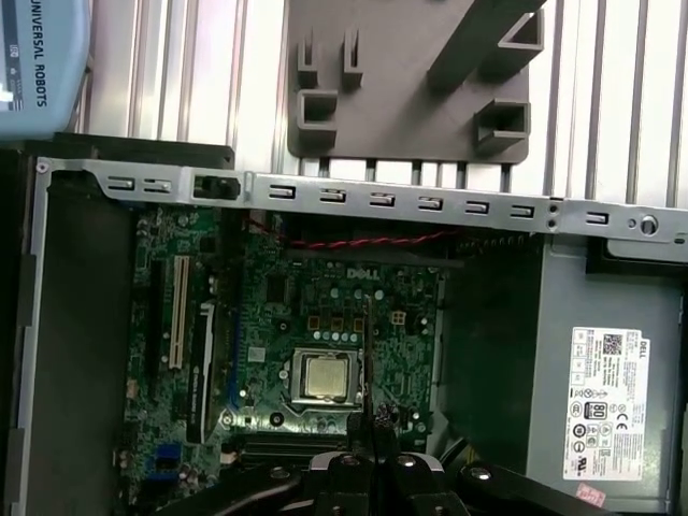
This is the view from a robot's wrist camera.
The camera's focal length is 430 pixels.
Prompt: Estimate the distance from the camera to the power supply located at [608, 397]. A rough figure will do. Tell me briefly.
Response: Roughly 21 centimetres.

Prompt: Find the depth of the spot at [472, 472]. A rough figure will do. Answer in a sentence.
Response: Its depth is about 11 centimetres.

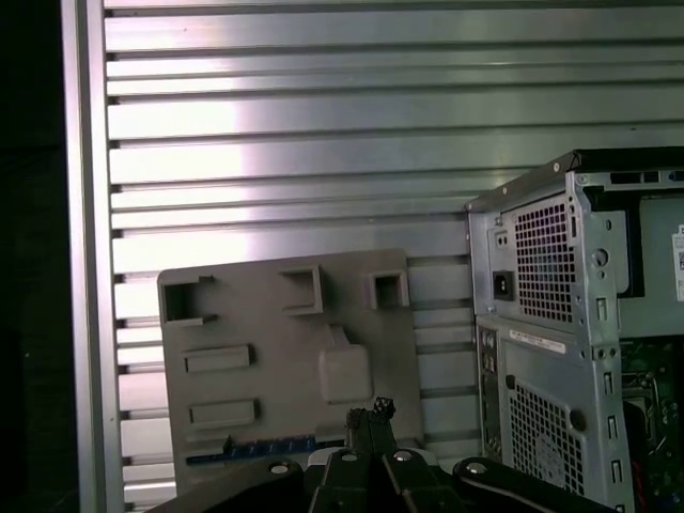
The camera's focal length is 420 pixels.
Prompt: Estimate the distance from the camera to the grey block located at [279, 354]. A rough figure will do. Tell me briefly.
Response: Roughly 37 centimetres.

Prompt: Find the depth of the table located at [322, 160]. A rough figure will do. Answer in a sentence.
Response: Its depth is about 38 centimetres.

